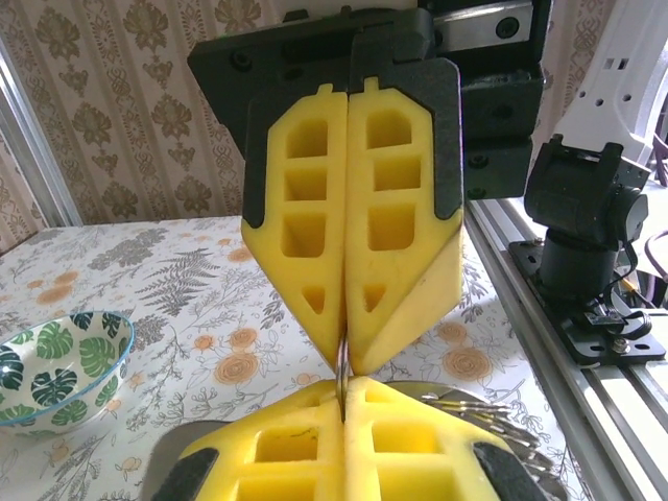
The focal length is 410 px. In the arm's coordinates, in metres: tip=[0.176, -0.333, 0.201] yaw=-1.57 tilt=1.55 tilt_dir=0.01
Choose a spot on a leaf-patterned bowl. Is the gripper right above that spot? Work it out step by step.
Leaf-patterned bowl: at (63, 365)
Spot straight below the gripper: (345, 399)
Error right in the picture ≈ -0.273 m
Error up in the picture ≈ 0.207 m
Picture right, in the arm's axes = (cos(yaw), sin(yaw)) = (cos(-1.57), sin(-1.57)) = (0.001, -1.000)
Picture up, in the arm's axes = (-sin(yaw), cos(yaw)) = (1.000, 0.001)
Move = error right × picture right + error up × picture up = -0.273 × (0.001, -1.000) + 0.207 × (1.000, 0.001) = (0.207, 0.273) m
Target = tip + move = (0.176, -0.333) + (0.207, 0.273) = (0.383, -0.060) m
Distance to move = √(0.207² + 0.273²) = 0.343 m
Lined up (within 0.02 m)? 0.343 ≥ 0.02, so no
